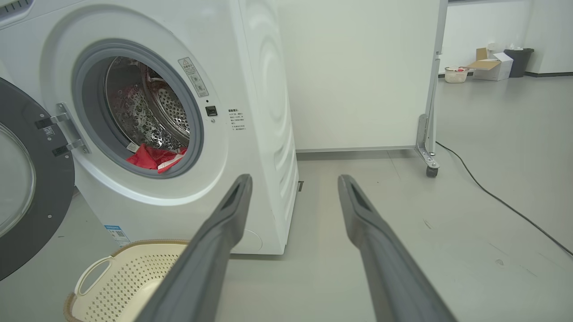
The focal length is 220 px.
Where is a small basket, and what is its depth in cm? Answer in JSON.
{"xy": [456, 76], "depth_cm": 232.9}
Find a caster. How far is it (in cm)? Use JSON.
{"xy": [430, 171], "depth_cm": 89.5}
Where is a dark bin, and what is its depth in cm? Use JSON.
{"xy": [520, 56], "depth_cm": 216.2}
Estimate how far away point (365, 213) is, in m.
0.083
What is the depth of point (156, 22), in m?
0.374
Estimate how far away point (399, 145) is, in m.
1.038
